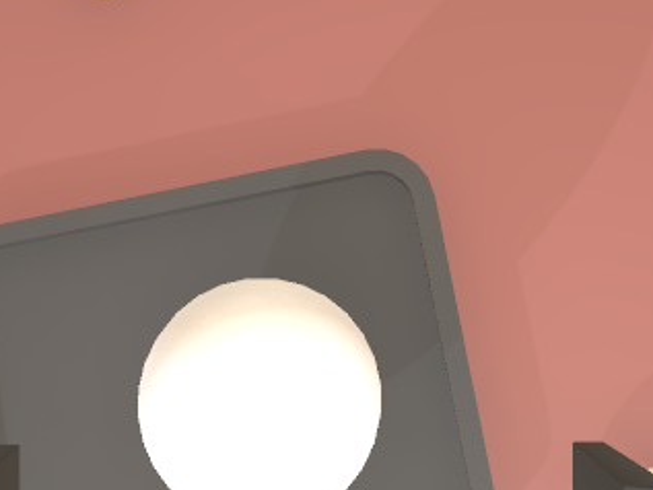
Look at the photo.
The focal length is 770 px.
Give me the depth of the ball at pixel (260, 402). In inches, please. Somewhere near 7.3 in.
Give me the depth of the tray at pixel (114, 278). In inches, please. Somewhere near 10.2 in.
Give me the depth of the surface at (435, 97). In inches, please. Somewhere near 9.9 in.
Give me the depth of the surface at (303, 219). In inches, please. Somewhere near 9.9 in.
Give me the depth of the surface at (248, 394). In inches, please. Somewhere near 7.3 in.
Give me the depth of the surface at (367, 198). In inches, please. Somewhere near 9.8 in.
